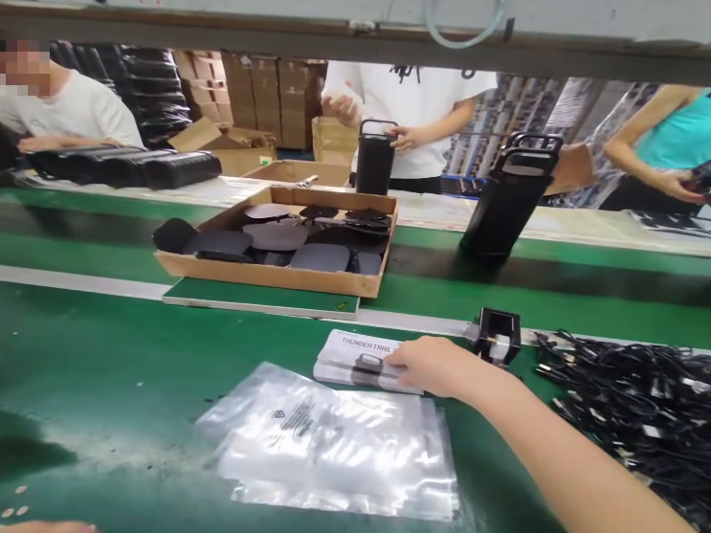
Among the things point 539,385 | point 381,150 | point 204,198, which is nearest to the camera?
point 539,385

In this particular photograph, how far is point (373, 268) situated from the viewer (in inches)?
19.57

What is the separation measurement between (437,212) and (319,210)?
0.333 m

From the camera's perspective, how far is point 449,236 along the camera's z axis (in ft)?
2.545

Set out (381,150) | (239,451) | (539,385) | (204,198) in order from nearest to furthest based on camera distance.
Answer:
(239,451)
(539,385)
(381,150)
(204,198)

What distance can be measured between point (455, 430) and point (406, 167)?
0.920 meters

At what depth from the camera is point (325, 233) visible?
21.17 inches

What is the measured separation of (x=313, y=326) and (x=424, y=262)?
1.250 ft

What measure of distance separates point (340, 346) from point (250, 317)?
15.9cm

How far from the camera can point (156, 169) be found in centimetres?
89.3

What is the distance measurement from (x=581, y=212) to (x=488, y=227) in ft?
2.049

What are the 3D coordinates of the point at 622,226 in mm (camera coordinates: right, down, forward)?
(800, -158, 865)

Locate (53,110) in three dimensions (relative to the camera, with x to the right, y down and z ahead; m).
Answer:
(-1.100, -0.752, 1.192)

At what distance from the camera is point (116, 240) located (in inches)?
46.98

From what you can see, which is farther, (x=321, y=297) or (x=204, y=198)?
(x=204, y=198)

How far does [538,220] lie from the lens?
2.962ft

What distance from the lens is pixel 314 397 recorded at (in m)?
0.325

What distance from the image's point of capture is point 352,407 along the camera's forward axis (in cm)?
31.6

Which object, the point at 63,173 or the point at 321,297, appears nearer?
the point at 321,297

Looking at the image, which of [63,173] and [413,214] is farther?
[63,173]

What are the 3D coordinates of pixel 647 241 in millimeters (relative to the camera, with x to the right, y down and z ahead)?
(783, -88, 767)

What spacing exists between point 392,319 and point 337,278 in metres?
0.121

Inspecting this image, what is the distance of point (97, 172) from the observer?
92.5 cm
